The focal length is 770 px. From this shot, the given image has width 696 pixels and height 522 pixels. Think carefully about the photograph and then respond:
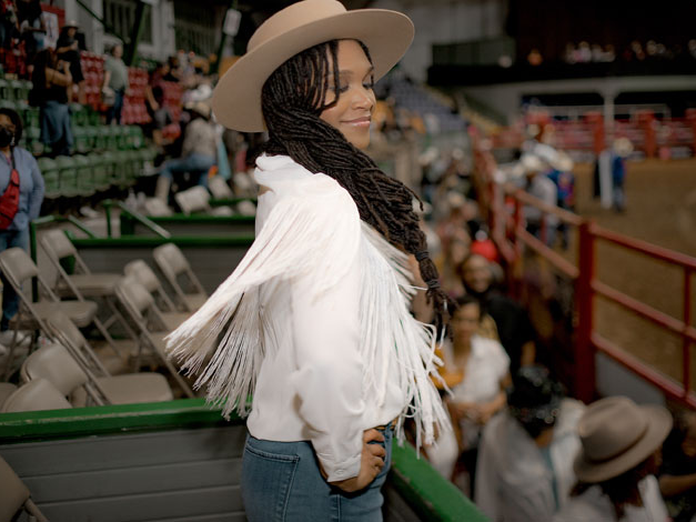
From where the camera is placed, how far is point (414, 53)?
107ft

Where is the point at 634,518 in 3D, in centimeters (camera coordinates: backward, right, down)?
(-232, 85, 77)

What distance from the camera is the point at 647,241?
11471 millimetres

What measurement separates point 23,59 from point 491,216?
7421 mm

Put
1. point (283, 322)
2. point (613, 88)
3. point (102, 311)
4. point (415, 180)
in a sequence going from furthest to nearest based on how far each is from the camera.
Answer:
point (613, 88)
point (415, 180)
point (102, 311)
point (283, 322)

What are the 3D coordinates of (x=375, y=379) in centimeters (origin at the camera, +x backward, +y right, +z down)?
(-142, 5, 22)

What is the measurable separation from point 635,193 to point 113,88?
1541 centimetres

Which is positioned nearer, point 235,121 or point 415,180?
point 235,121

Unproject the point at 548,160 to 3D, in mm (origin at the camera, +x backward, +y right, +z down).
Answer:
(-11158, 2889, -1446)

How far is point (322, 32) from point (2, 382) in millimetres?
2227

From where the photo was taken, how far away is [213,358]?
5.31ft

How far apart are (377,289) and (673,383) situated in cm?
306

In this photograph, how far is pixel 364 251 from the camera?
4.76 ft

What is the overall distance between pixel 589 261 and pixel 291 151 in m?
3.69

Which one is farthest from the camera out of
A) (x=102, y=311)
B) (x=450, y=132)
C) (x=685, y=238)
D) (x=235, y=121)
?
(x=450, y=132)

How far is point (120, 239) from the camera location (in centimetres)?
514

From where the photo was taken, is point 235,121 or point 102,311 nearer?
point 235,121

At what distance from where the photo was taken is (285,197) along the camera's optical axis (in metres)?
1.38

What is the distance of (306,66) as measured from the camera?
146cm

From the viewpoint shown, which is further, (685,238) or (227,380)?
(685,238)

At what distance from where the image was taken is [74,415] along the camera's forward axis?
221 centimetres

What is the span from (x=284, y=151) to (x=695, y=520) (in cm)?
234

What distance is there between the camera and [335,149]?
1.44 meters
